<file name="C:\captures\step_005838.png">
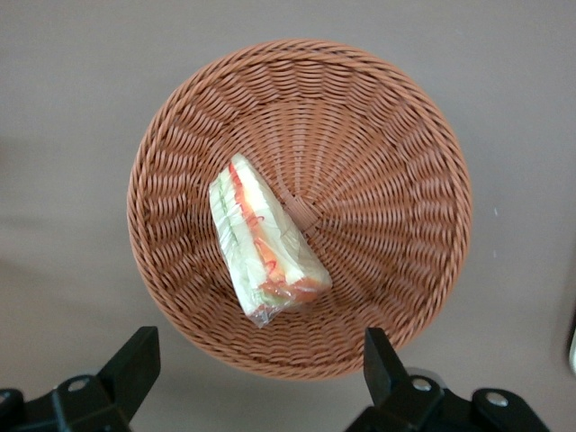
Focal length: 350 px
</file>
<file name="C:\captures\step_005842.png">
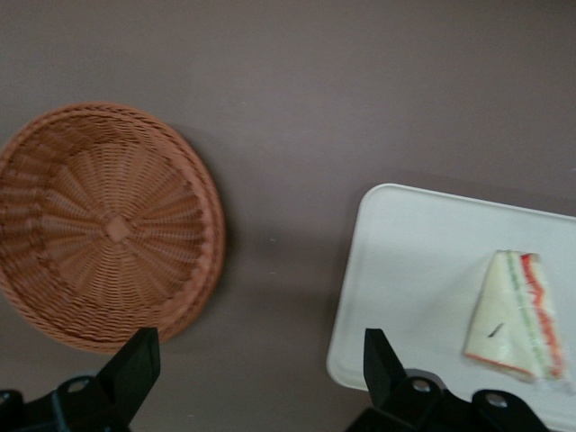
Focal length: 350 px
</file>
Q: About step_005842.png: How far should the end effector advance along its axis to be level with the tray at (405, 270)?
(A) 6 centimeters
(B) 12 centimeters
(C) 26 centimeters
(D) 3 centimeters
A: C
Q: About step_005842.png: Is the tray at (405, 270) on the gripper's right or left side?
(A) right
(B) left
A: A
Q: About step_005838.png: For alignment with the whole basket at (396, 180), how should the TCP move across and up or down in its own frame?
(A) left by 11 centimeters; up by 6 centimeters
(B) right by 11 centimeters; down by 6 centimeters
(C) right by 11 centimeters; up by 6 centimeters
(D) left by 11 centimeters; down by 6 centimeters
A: C
